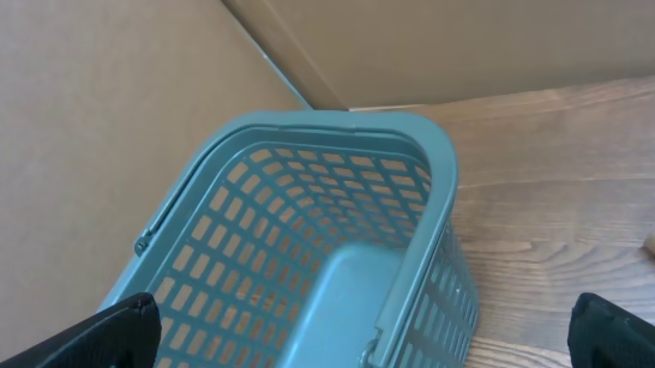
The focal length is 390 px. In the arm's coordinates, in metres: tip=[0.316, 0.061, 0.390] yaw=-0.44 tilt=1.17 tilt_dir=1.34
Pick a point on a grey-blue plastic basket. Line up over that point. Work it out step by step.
Grey-blue plastic basket: at (438, 176)
Where the gripper would land: below the image
Offset right in the image: about 0.002 m
Offset up in the image: about 0.125 m
Image right, in the arm's axes = (cos(yaw), sin(yaw)) = (cos(-0.44), sin(-0.44)) = (0.905, -0.426)
Image up, in the arm's axes = (-sin(yaw), cos(yaw)) = (0.426, 0.905)
Move = offset right * image right + offset up * image up = 0.002 * (0.905, -0.426) + 0.125 * (0.426, 0.905) = (0.055, 0.112) m
Target = tip + move = (0.316, 0.061) + (0.055, 0.112) = (0.371, 0.173) m
Distance to move = sqrt(0.055^2 + 0.112^2) = 0.125 m
Lined up to begin with (within 0.02 m)? 0.125 >= 0.02, so no
